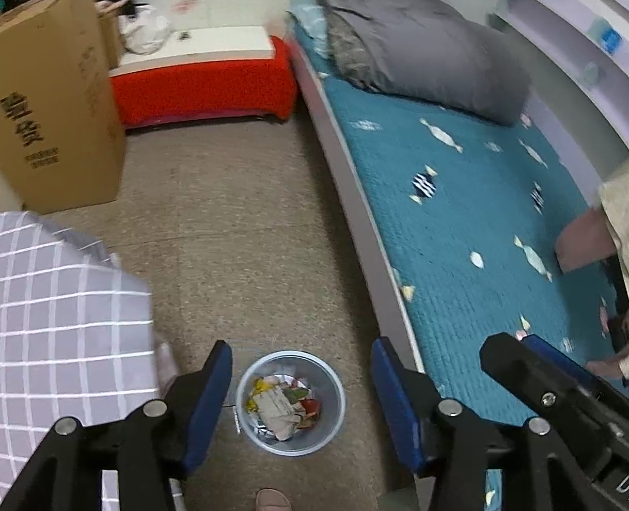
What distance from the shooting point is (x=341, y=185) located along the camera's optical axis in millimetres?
919

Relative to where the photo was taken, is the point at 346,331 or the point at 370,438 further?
the point at 346,331

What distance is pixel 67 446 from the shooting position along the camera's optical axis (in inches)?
2.01

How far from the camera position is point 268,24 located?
123.7cm

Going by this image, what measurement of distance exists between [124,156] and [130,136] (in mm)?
147

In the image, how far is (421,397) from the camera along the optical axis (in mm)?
86

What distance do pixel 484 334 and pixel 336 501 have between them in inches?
26.16

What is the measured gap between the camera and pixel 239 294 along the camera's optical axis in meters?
1.016

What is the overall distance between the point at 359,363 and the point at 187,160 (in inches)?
41.36

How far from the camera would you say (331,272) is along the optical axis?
3.681 feet

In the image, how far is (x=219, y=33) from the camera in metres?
1.131

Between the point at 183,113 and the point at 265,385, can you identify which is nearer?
the point at 265,385

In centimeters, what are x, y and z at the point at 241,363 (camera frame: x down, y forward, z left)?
(33.0, 91.2, 22.0)

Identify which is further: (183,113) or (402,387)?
(183,113)

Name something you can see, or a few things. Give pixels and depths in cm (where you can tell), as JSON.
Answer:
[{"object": "small pale wastebasket", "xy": [291, 404], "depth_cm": 78.8}, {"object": "teal-covered bed", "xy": [478, 210], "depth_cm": 82.5}, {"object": "red bench", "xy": [205, 81], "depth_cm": 110.1}, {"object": "cardboard box", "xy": [40, 102]}, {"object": "checked grey cloth", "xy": [14, 334]}]

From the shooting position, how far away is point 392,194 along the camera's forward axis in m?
0.777

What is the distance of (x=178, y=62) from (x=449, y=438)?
4.528 ft

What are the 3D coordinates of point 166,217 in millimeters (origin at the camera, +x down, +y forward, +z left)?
(-146, 1091, 551)
